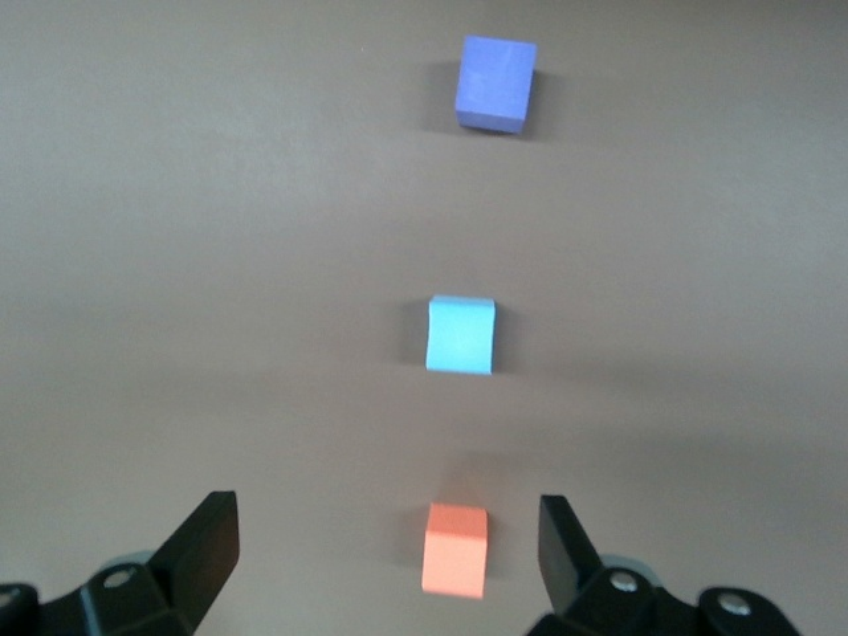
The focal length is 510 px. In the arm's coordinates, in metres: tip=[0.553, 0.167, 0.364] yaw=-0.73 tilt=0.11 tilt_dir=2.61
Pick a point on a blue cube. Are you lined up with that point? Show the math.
Blue cube: pixel (461, 334)
Going straight down, the gripper lands at: (446, 339)
Gap right in the image: about 0.014 m
Gap up in the image: about 0.005 m
Image right, in the arm's axes = (cos(yaw), sin(yaw)) = (cos(-0.73), sin(-0.73)) = (0.745, -0.667)
Image up, in the arm's axes = (-sin(yaw), cos(yaw)) = (0.667, 0.745)
Move = gap right * image right + gap up * image up = 0.014 * (0.745, -0.667) + 0.005 * (0.667, 0.745) = (0.014, -0.006) m
Target = tip + move = (0.553, 0.167) + (0.014, -0.006) = (0.567, 0.161) m
Length of the move = sqrt(0.014^2 + (-0.006)^2) = 0.015 m
Lined up (within 0.02 m)? 0.015 < 0.02, so yes
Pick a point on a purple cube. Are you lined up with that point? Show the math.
Purple cube: pixel (497, 84)
Going straight down, the gripper lands at: (446, 339)
Gap right in the image: about 0.045 m
Gap up in the image: about 0.219 m
Image right, in the arm's axes = (cos(yaw), sin(yaw)) = (cos(-0.73), sin(-0.73)) = (0.745, -0.667)
Image up, in the arm's axes = (-sin(yaw), cos(yaw)) = (0.667, 0.745)
Move = gap right * image right + gap up * image up = 0.045 * (0.745, -0.667) + 0.219 * (0.667, 0.745) = (0.180, 0.133) m
Target = tip + move = (0.553, 0.167) + (0.180, 0.133) = (0.733, 0.300) m
Length of the move = sqrt(0.180^2 + 0.133^2) = 0.224 m
Lined up (within 0.02 m)? 0.224 >= 0.02, so no
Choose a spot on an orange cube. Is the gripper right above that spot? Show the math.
Orange cube: pixel (456, 550)
Going straight down, the gripper lands at: (446, 339)
Gap right in the image: about 0.008 m
Gap up in the image: about -0.213 m
Image right, in the arm's axes = (cos(yaw), sin(yaw)) = (cos(-0.73), sin(-0.73)) = (0.745, -0.667)
Image up, in the arm's axes = (-sin(yaw), cos(yaw)) = (0.667, 0.745)
Move = gap right * image right + gap up * image up = 0.008 * (0.745, -0.667) + (-0.213) * (0.667, 0.745) = (-0.136, -0.164) m
Target = tip + move = (0.553, 0.167) + (-0.136, -0.164) = (0.417, 0.003) m
Length of the move = sqrt((-0.136)^2 + (-0.164)^2) = 0.213 m
Lined up (within 0.02 m)? 0.213 >= 0.02, so no
